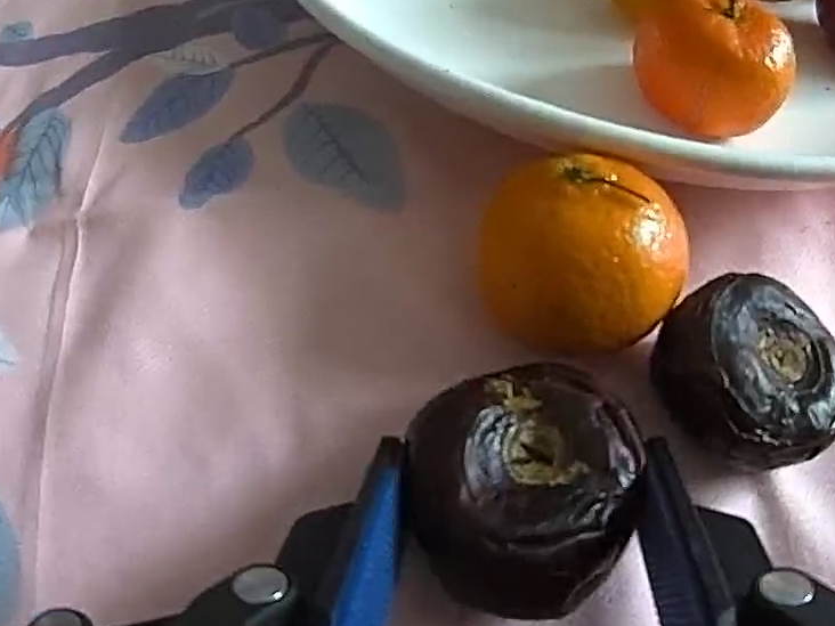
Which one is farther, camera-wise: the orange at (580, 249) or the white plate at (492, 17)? white plate
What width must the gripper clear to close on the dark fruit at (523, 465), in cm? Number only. 3.6
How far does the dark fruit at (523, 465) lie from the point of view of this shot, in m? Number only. 0.107
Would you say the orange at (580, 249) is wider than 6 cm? no
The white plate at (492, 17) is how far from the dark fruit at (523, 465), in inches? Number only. 5.4
